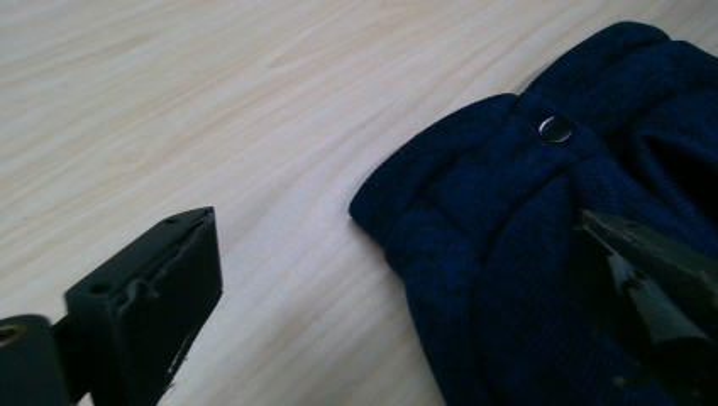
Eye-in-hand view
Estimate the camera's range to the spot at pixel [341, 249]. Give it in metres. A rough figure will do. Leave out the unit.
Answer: 0.14
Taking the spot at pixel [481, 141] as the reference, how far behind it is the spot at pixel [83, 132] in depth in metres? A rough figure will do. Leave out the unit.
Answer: 0.03
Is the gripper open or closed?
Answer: Open
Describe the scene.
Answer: A dark blue piece of fabric with a shiny metal snap lies on a pale wood-grain surface. Two black gripper fingers reach in from the lower left and right edges, with the right one over the fabric.
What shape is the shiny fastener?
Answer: Round
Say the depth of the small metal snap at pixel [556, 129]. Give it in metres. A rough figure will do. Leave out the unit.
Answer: 0.13
